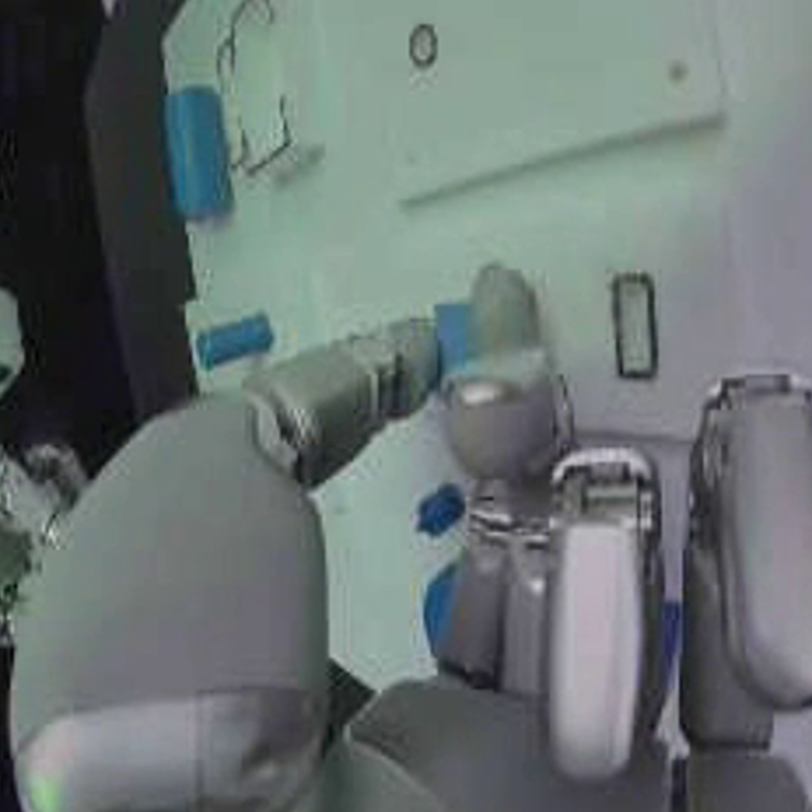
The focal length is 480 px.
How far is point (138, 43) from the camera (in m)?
0.341
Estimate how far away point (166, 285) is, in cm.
39.9
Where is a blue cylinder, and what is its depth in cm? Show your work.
Position in the image: (197, 145)
Edge pixels: (191, 88), (202, 217)
Apparent span = sqrt((202 - 191)^2 + (217 - 88)^2) = 129 px
True span ≈ 6.2 cm
Distance from the camera = focal length * true span / apparent span = 480 * 6.2 / 129 = 23.1 cm
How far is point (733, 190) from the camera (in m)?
0.102
